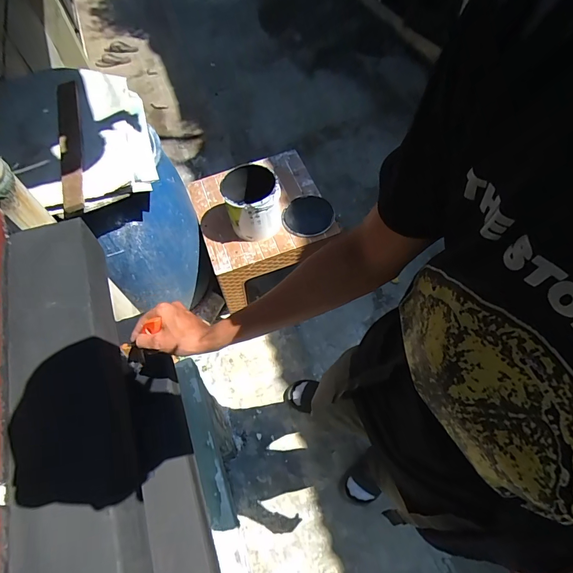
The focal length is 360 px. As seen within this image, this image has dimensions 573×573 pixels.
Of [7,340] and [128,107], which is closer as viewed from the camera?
[7,340]

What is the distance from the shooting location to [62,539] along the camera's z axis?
0.309m

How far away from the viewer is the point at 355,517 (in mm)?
1220

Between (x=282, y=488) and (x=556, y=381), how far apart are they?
124.3cm

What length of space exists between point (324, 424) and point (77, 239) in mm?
1156

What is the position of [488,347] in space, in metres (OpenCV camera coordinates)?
(0.144, 0.044, 0.259)

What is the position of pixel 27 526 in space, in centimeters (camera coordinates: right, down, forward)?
(-22.1, 20.5, 31.2)

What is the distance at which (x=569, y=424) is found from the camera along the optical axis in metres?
0.225

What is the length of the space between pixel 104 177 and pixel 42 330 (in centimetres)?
57.0

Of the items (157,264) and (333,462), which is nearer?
(157,264)

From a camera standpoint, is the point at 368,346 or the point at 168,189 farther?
the point at 168,189

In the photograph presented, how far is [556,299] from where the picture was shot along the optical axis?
207mm

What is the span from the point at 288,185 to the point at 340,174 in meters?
0.736

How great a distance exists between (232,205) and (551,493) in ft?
3.397

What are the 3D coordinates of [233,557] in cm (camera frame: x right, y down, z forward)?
(-11.1, 56.4, 76.0)

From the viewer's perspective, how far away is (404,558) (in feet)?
3.826

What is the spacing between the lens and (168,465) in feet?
1.945

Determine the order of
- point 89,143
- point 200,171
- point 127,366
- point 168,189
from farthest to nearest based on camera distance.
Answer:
point 200,171 → point 168,189 → point 89,143 → point 127,366

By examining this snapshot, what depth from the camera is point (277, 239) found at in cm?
128.9

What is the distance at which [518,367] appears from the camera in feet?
0.802

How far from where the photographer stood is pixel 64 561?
302mm

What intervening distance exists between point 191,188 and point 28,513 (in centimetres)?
124.9

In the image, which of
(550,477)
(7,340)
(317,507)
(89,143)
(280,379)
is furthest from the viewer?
(280,379)
